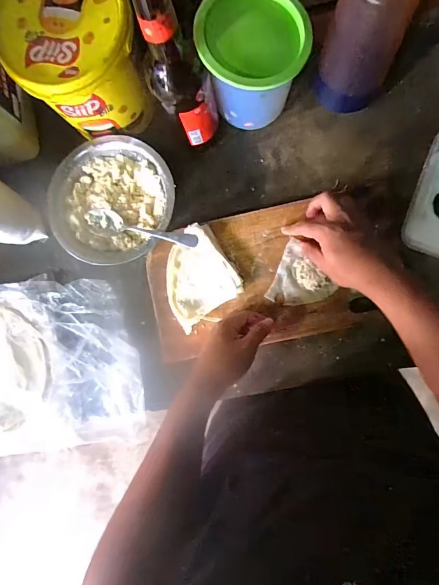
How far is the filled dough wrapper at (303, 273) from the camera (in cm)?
51.0
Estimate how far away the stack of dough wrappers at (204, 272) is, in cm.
51.7
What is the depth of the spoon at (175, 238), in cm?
51.4
